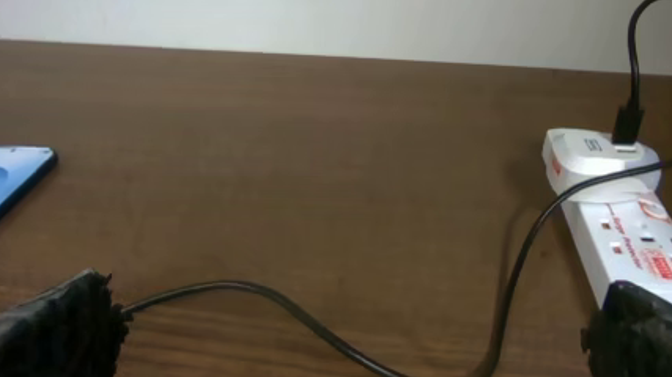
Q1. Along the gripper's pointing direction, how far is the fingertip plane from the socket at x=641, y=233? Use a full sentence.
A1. The approach depth from the fingertips to the socket at x=641, y=233 is about 19.5 centimeters.

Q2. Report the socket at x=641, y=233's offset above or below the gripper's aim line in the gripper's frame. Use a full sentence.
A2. The TCP, moving up or down in the tool frame to center on the socket at x=641, y=233, needs to go 13.4 centimeters down.

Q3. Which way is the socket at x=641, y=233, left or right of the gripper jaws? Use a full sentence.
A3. Relative to the end effector, the socket at x=641, y=233 falls on the right.

